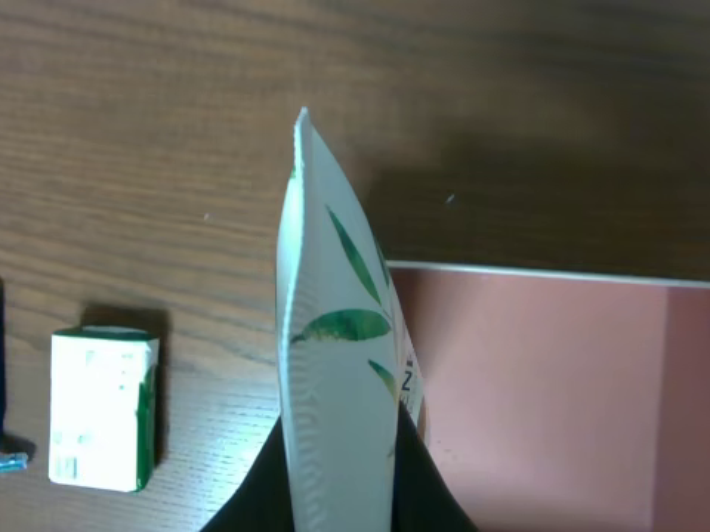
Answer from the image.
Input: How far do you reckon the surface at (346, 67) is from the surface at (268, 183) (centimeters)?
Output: Roughly 8.0cm in a straight line.
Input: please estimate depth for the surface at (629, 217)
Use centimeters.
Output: It's roughly 26.4cm from the lens.
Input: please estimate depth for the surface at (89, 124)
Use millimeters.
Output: Roughly 285mm from the viewpoint.
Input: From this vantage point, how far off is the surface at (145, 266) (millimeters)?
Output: 284mm or so.
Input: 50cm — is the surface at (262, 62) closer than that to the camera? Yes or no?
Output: Yes
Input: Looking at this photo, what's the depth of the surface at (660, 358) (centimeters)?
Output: Depth: 26.2cm.
